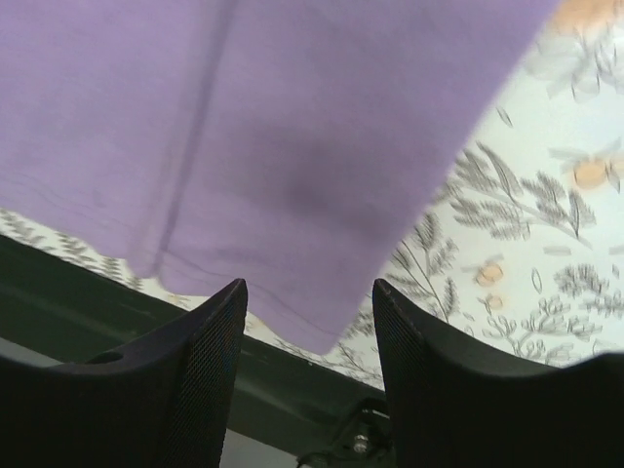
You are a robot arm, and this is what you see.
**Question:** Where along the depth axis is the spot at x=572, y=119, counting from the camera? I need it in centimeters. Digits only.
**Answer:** 14.5

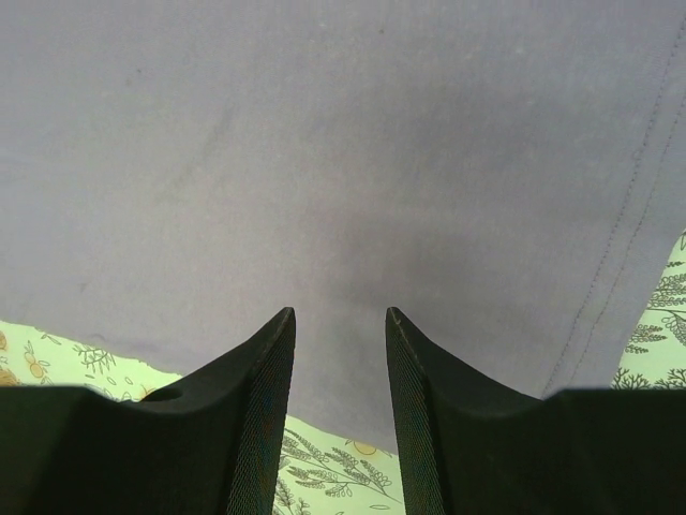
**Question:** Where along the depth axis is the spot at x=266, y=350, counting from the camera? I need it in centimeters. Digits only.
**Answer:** 10.1

